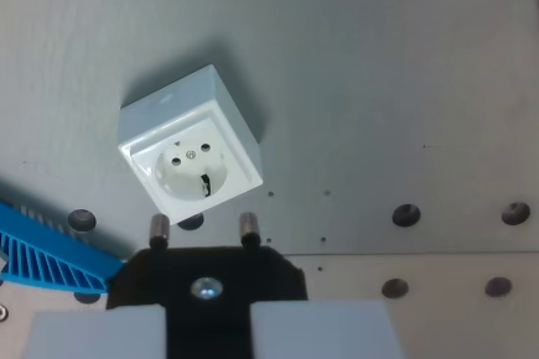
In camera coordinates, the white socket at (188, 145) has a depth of 42.1 cm.
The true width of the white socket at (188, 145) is 6.8 cm.
